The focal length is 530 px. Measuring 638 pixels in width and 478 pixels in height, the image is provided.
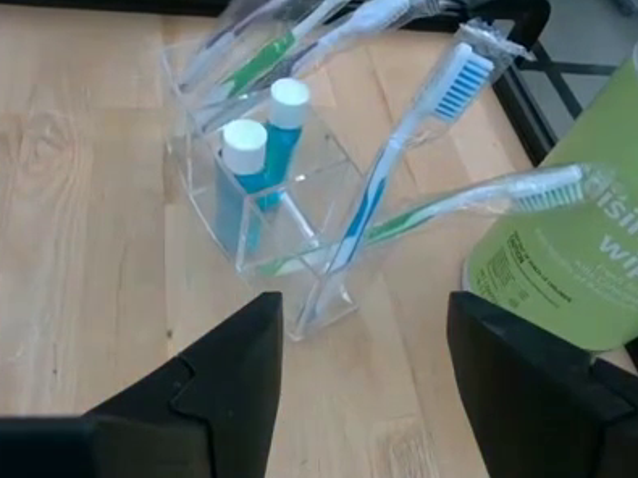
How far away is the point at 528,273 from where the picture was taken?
28.4 cm

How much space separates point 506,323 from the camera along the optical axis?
0.09 metres

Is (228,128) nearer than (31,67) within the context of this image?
Yes

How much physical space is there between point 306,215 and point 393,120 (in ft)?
0.45

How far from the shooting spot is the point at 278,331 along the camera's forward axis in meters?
0.09

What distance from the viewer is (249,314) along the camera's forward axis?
9.2 centimetres

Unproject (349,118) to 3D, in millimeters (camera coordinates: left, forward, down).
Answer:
(-25, 428, -99)

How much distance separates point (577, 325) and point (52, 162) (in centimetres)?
33.9

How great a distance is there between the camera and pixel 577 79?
83.32 inches

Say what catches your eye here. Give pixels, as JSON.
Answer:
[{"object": "clear plastic cup", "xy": [264, 228]}]

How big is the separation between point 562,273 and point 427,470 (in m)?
0.13

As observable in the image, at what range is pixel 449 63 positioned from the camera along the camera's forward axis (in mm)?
188

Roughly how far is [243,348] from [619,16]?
9.923 feet

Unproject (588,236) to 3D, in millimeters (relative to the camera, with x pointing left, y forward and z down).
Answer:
(-126, 244, -1)

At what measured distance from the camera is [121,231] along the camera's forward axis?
328mm

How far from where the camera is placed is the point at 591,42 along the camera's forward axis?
230.0 cm

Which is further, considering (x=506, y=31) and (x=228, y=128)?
(x=506, y=31)

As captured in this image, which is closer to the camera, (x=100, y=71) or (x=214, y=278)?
(x=214, y=278)
